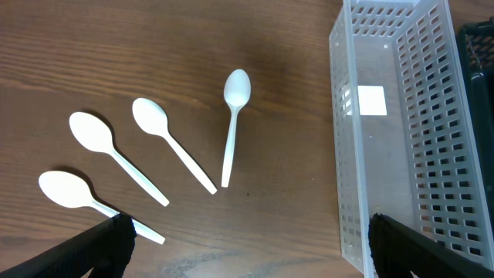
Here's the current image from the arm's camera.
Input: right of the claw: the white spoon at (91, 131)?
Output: nope
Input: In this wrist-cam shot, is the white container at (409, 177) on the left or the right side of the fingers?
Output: right
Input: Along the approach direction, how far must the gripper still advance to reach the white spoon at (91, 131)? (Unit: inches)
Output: 9
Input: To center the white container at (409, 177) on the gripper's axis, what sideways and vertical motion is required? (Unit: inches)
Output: right by 9, then down by 5
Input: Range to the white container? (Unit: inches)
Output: 13
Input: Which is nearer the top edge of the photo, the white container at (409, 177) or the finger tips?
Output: the white container at (409, 177)
